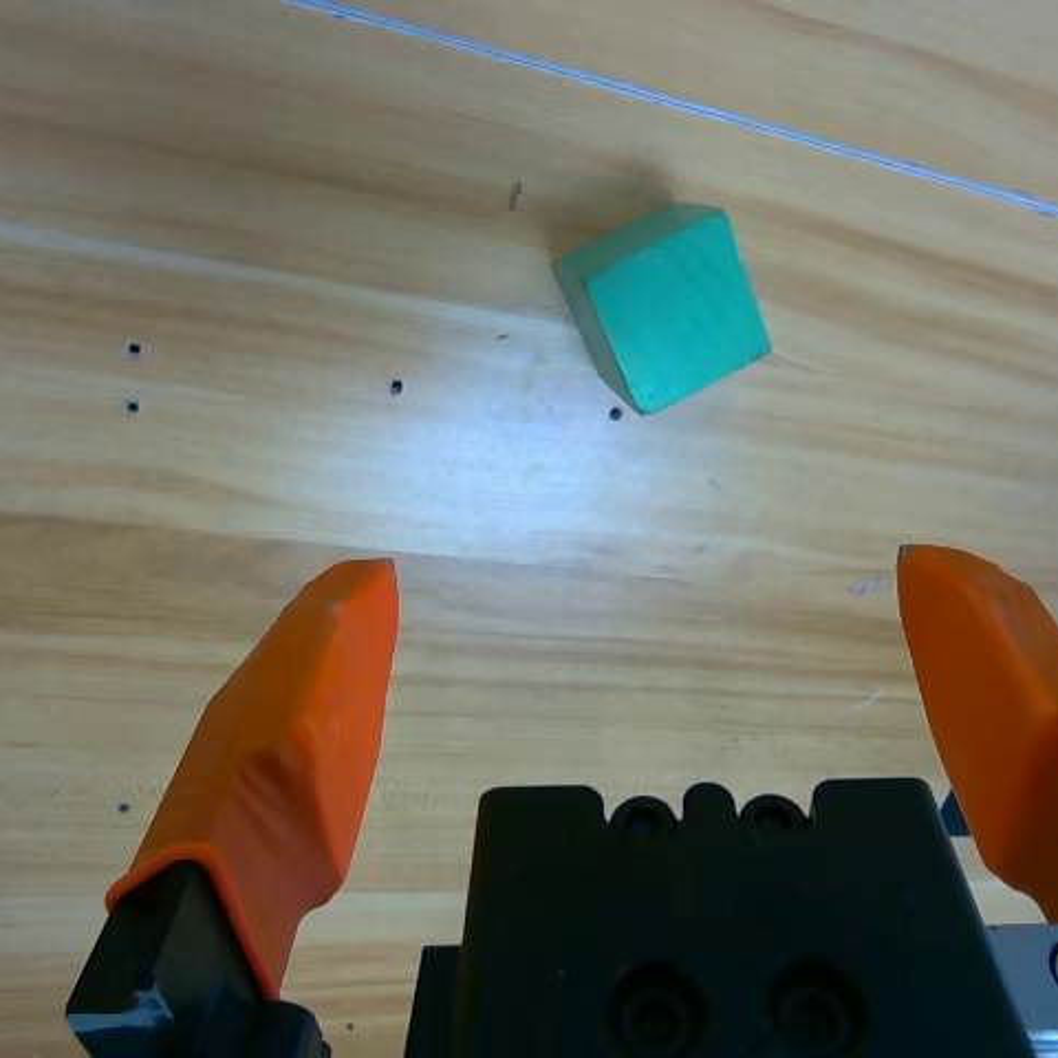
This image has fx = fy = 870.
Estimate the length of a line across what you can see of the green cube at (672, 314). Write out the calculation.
Actual size ≈ 5.2 cm
Edges: (629, 222), (705, 386)
Size in pixels = √((705 − 629)² + (386 − 222)²) = 181 px
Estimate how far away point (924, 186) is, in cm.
26.7
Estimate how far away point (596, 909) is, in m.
0.070
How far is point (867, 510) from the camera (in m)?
0.309
